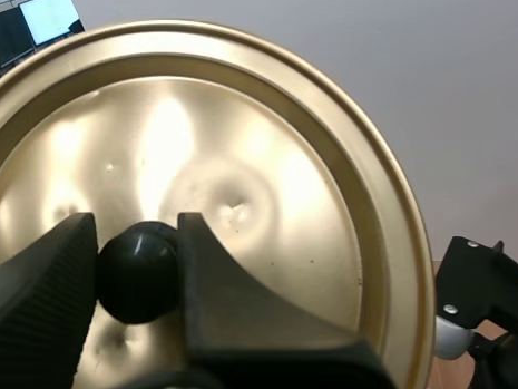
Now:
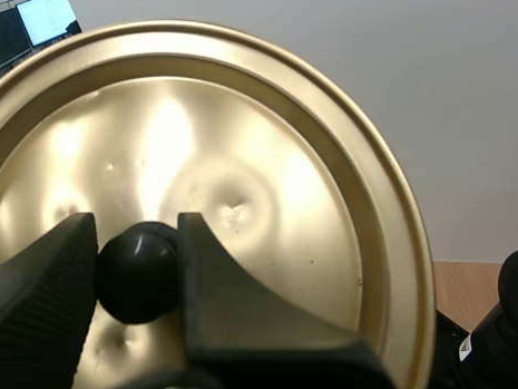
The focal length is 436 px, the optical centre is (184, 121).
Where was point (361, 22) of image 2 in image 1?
[364, 22]
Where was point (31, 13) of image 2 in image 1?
[34, 13]
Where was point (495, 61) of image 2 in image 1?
[499, 61]
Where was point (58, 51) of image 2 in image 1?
[58, 51]
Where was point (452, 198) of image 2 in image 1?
[456, 198]
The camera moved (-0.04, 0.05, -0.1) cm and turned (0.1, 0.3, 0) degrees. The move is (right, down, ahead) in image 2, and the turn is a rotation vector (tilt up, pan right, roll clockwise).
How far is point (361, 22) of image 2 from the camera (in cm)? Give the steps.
In image 1: (364, 22)
Lens distortion: small
Without the rotation = (364, 22) rotated by (-0.1, -0.3, 0) degrees = (361, 23)
Disparity in y = 23 - 22 = 1 px, too small to triangulate
Estimated depth ≈ 52.7 cm
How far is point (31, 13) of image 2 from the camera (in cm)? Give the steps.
In image 1: (34, 13)
Lens distortion: small
Without the rotation = (34, 13) rotated by (-0.1, -0.3, 0) degrees = (32, 14)
Disparity in x = 32 - 31 = 1 px, too small to triangulate
Estimated depth ≈ 374.5 cm
